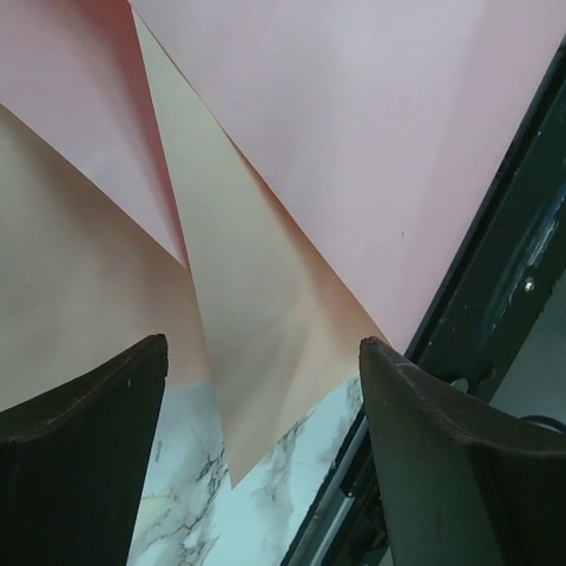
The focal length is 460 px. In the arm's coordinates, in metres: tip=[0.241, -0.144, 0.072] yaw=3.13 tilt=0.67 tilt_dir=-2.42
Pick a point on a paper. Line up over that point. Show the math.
Paper: at (59, 61)
Where the gripper would land: (198, 283)
Error right in the picture ~ -0.038 m
Error up in the picture ~ 0.084 m
Picture right, in the arm's axes = (cos(yaw), sin(yaw)) = (cos(3.13), sin(3.13)) = (-1.000, 0.012)
Picture up, in the arm's axes = (-sin(yaw), cos(yaw)) = (-0.012, -1.000)
Move = error right * picture right + error up * picture up = -0.038 * (-1.000, 0.012) + 0.084 * (-0.012, -1.000) = (0.037, -0.084) m
Goal = tip + move = (0.241, -0.144) + (0.037, -0.084) = (0.278, -0.228) m
Length of the move = sqrt(0.037**2 + (-0.084)**2) = 0.092 m
Lined up already (within 0.02 m)? 0.092 >= 0.02, so no
